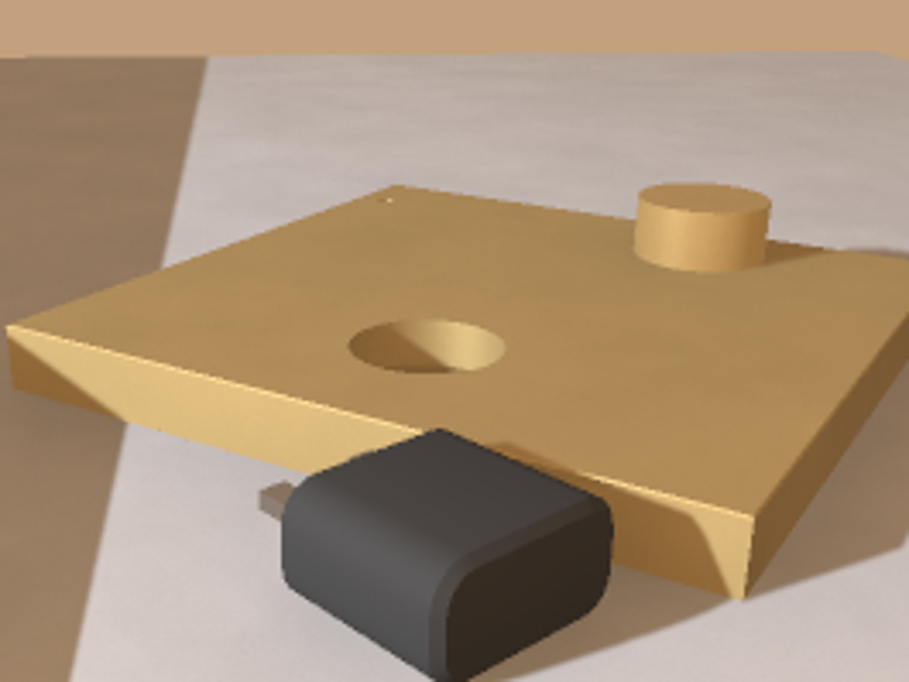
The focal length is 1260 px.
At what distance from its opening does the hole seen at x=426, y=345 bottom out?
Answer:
1.2 centimetres.
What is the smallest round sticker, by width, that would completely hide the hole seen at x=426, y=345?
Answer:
3.8 centimetres.
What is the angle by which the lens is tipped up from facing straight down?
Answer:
70°.
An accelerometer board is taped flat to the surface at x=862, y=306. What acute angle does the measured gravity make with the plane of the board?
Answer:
90°.
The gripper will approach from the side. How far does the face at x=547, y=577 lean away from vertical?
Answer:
0°.
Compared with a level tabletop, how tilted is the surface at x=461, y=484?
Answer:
0°.
